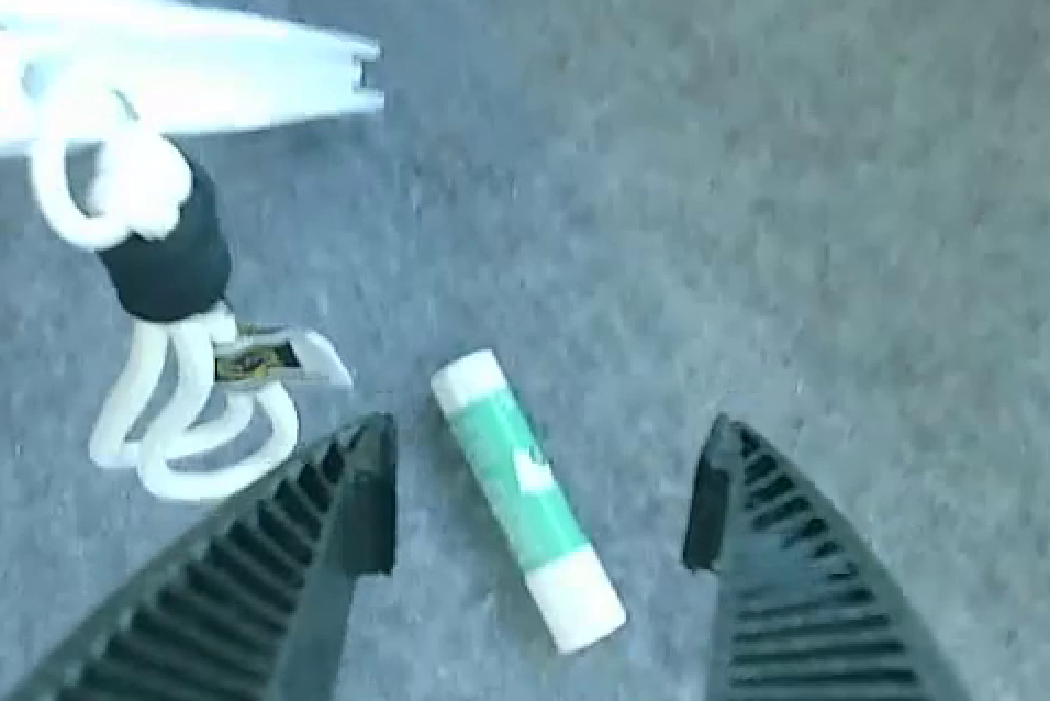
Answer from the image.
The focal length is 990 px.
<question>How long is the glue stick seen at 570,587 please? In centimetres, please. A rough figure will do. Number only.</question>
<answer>8</answer>
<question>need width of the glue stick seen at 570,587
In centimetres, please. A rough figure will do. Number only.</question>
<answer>2</answer>
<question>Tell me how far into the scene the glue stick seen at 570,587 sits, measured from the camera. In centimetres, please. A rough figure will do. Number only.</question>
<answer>26</answer>
